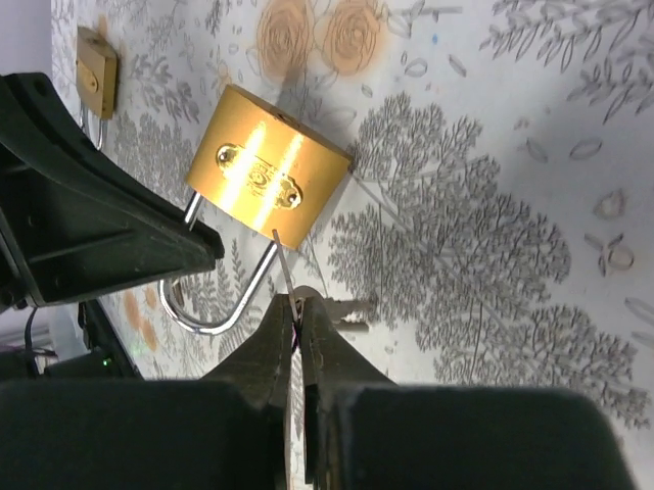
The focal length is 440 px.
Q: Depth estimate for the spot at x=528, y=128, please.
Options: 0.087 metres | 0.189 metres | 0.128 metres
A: 0.128 metres
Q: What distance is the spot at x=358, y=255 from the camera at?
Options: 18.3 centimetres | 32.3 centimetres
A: 18.3 centimetres
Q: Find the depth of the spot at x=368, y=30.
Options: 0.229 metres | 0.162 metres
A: 0.162 metres
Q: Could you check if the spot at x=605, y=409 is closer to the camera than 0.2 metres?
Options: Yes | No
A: Yes
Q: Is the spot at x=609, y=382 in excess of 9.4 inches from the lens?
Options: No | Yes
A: No
